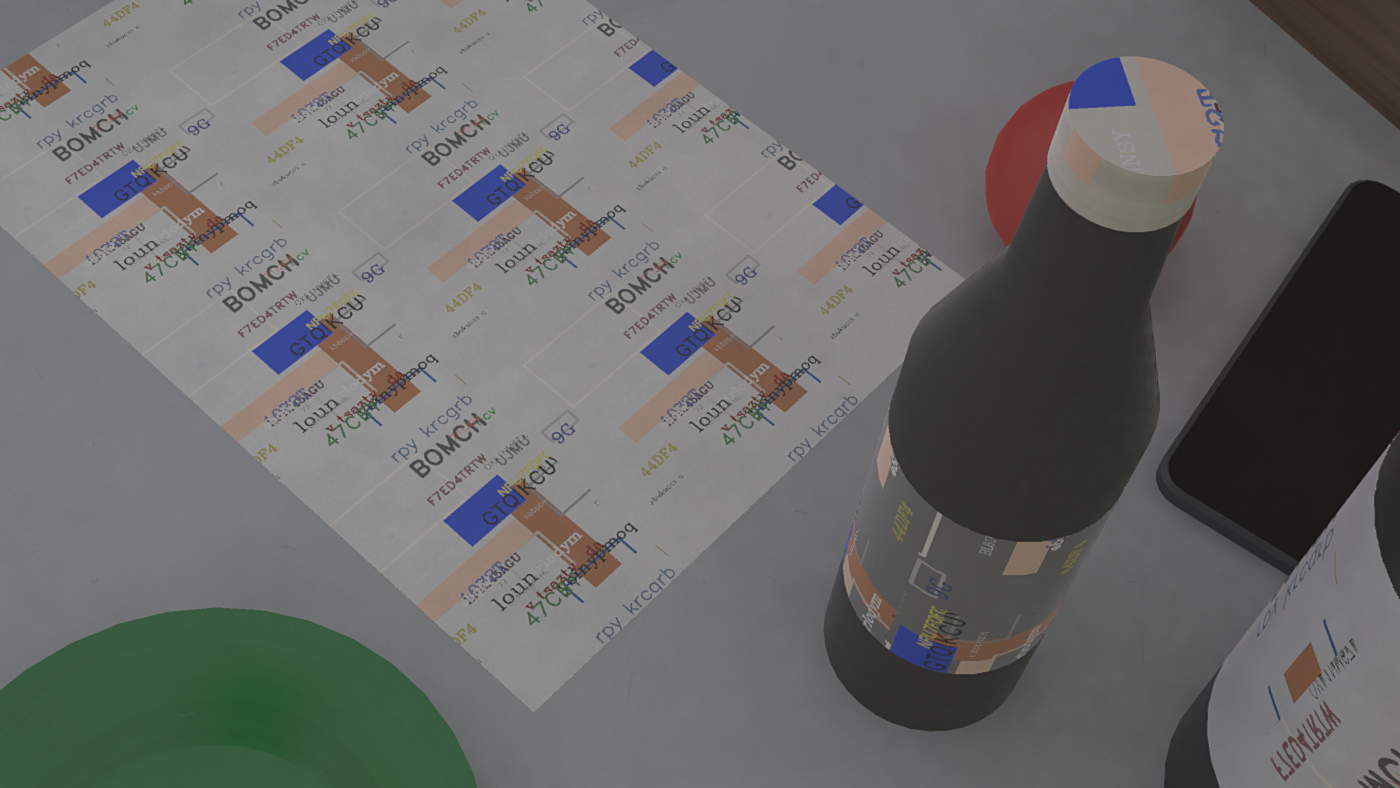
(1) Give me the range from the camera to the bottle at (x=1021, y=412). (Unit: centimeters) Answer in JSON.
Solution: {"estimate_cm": 40.1}
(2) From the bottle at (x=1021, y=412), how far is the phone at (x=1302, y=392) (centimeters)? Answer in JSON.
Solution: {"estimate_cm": 22.9}
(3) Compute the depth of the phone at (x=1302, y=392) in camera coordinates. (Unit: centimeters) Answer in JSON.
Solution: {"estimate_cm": 59.3}
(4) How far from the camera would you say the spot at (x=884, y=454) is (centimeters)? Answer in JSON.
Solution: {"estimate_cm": 45.1}
